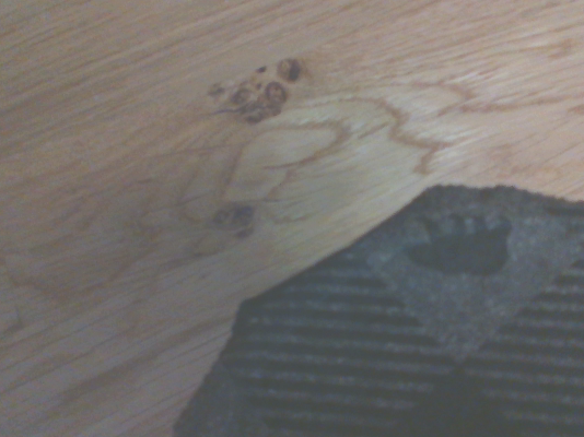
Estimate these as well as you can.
3D distance between the point at (466, 92) and the point at (120, 315) (m)	0.12
measured depth of the point at (466, 92) (m)	0.20
the point at (120, 315) z distance from camera (m)	0.19
estimated depth of the point at (374, 200) (m)	0.19
the point at (163, 195) to the point at (326, 32) dist (m)	0.07
distance camera to the point at (12, 268) (m)	0.19
distance from camera to the point at (21, 193) (m)	0.20
the point at (163, 195) z distance from camera (m)	0.20
